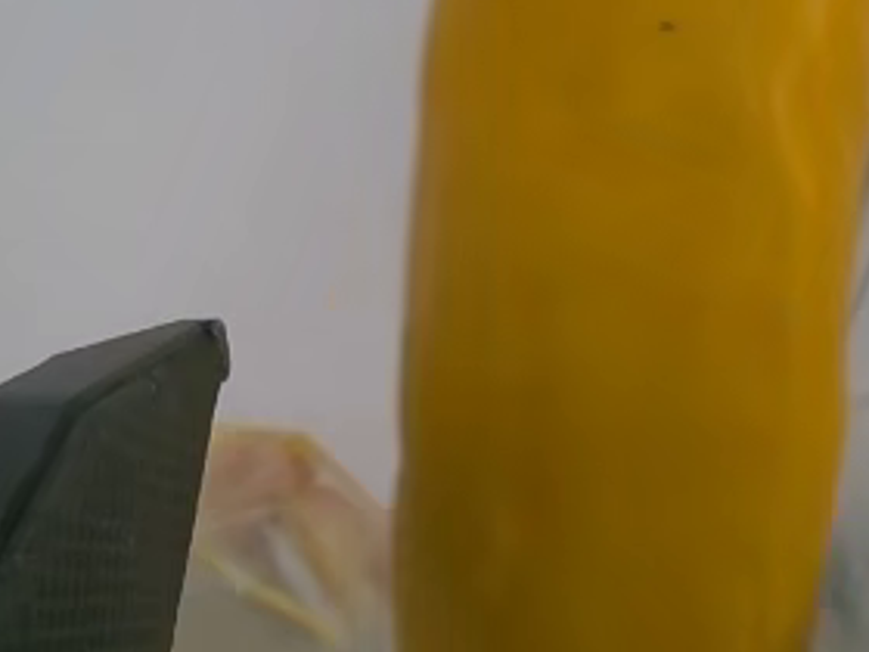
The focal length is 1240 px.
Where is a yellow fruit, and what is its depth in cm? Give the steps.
Location: (643, 296)
Edge pixels: (413, 215), (852, 280)
Apparent span = √((852 − 413)² + (280 − 215)²) = 444 px
Actual span ≈ 3.3 cm
Distance = focal length × actual span ÷ apparent span = 1240 × 3.3 ÷ 444 = 9.2 cm
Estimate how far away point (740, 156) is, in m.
0.085
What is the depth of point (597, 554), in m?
0.083
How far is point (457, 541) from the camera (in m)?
0.088
